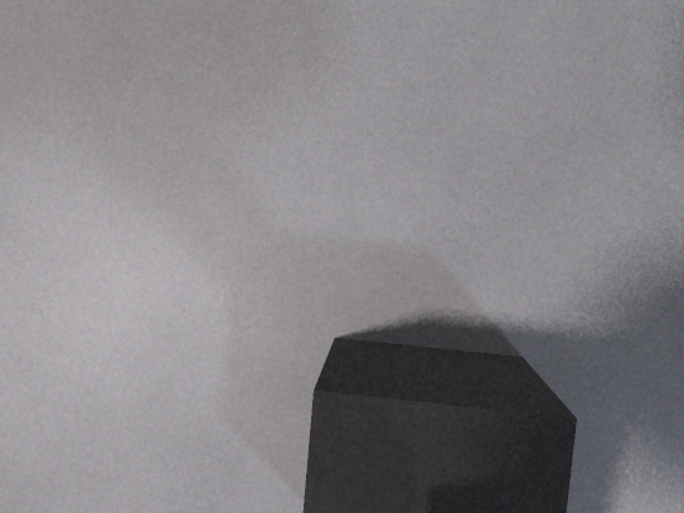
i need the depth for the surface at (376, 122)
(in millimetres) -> 150 millimetres
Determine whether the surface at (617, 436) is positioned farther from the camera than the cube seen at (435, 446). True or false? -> true
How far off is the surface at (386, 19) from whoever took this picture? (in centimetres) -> 14.8 centimetres
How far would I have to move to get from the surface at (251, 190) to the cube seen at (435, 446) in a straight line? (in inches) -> 2.9 inches
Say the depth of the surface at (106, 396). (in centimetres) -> 16.0 centimetres
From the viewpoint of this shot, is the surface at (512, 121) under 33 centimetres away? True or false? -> true
